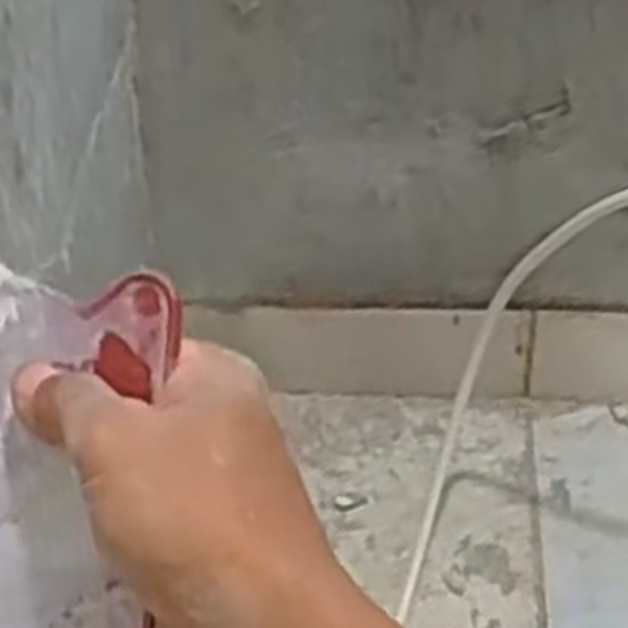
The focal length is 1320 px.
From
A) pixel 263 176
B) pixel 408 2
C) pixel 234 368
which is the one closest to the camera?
pixel 234 368

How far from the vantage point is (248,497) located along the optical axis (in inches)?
13.54

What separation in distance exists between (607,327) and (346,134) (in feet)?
0.81

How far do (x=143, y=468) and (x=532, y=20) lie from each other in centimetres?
57.2

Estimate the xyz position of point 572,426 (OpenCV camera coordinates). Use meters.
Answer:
(0.198, 0.085, 1.002)

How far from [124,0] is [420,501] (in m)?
0.39

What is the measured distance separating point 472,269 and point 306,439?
185 mm

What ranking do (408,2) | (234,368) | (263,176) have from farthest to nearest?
(263,176)
(408,2)
(234,368)

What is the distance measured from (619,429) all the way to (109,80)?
45.7cm

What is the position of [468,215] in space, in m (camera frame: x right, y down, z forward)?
(0.109, -0.068, 0.937)

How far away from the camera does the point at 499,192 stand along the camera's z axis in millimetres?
924

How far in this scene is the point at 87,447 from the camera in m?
0.36

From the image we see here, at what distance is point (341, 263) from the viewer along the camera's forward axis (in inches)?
38.32

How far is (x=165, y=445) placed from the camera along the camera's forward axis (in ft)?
1.15

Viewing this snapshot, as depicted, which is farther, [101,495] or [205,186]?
[205,186]

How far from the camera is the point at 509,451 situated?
992 mm

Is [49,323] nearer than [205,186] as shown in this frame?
Yes

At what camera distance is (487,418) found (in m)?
1.04

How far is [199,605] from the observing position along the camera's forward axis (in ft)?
1.10

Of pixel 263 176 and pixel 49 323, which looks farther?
pixel 263 176

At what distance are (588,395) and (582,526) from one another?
13.5cm

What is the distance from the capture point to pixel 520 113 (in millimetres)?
881

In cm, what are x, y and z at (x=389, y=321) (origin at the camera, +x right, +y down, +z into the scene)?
(5.7, 0.6, 100.7)
